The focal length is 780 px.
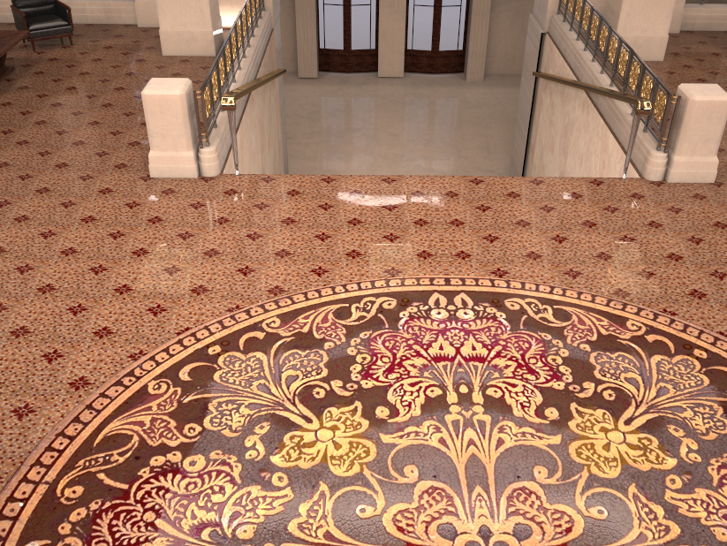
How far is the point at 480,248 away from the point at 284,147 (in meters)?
7.60

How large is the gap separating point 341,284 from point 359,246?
586 mm

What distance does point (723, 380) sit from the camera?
16.3ft

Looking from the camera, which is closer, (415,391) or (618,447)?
(618,447)

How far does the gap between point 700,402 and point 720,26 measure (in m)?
8.86

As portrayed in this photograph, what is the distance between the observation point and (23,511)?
4.02 meters

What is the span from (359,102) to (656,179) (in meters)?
11.0

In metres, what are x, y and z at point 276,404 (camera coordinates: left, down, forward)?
(0.54, 0.81, 4.74)

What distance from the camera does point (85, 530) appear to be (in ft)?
12.8

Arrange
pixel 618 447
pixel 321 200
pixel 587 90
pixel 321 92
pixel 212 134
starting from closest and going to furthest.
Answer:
pixel 618 447 → pixel 321 200 → pixel 212 134 → pixel 587 90 → pixel 321 92

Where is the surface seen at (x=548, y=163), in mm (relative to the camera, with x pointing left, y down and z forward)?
(-2653, -1571, 11322)

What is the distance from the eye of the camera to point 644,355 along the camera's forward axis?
204 inches

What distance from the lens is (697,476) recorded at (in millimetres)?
4243

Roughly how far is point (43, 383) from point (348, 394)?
6.31ft

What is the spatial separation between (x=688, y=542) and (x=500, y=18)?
16.7m

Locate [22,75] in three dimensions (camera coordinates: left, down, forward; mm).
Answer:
(4194, -2415, 9853)

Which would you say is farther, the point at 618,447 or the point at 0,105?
the point at 0,105

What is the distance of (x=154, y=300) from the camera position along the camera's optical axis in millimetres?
5679

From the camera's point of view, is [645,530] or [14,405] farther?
[14,405]

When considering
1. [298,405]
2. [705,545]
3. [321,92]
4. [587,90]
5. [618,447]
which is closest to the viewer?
[705,545]

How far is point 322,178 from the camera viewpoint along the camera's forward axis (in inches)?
293

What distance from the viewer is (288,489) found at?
4154 millimetres

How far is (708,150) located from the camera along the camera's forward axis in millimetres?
7268
